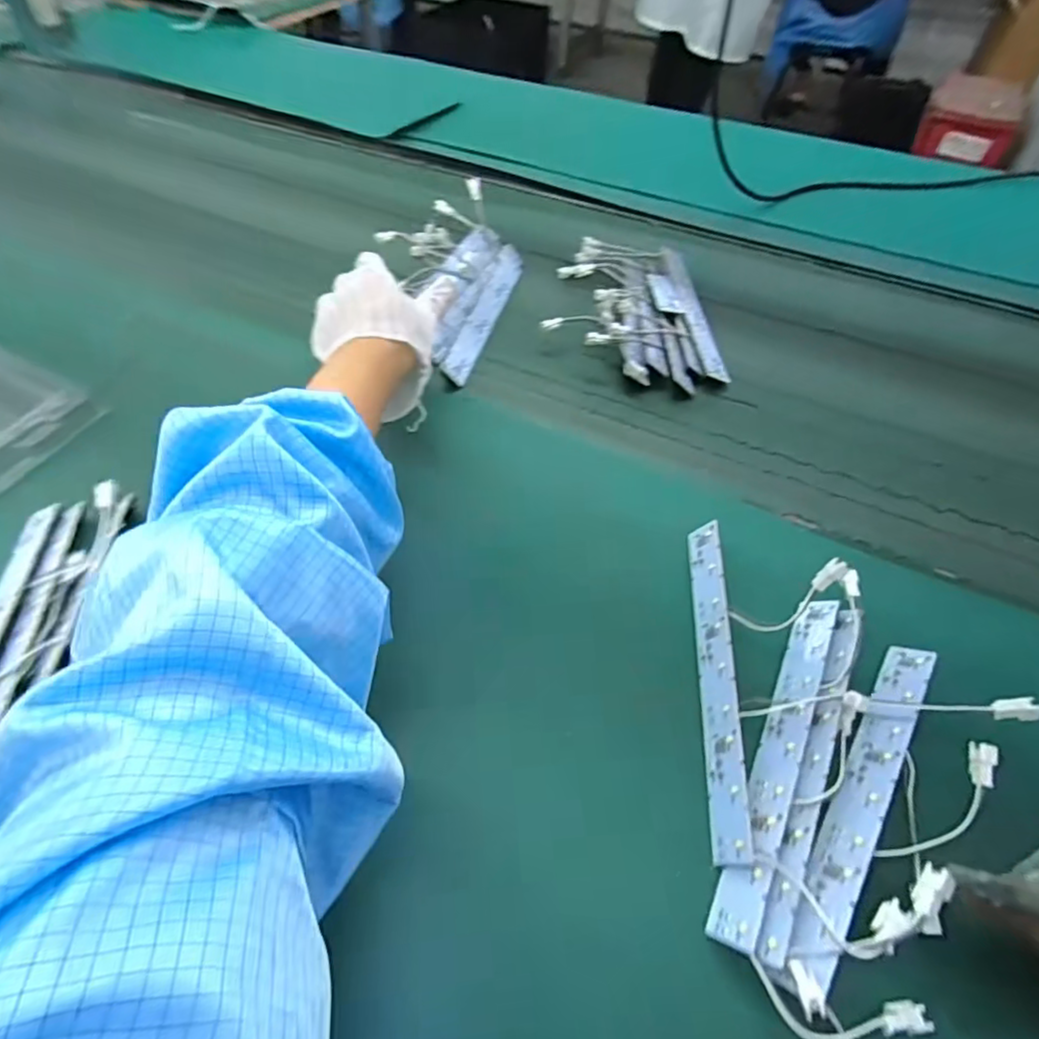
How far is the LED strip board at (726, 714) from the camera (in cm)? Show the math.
Endpoints: (702, 526), (735, 867)
Real size ≈ 19.9 cm
Size in pixels = √((735 − 702)² + (867 − 526)²) = 343 px
Focal length ≈ 570 px
Depth = focal length × real size ÷ size in pixels = 570 × 19.9 ÷ 343 = 33.1 cm
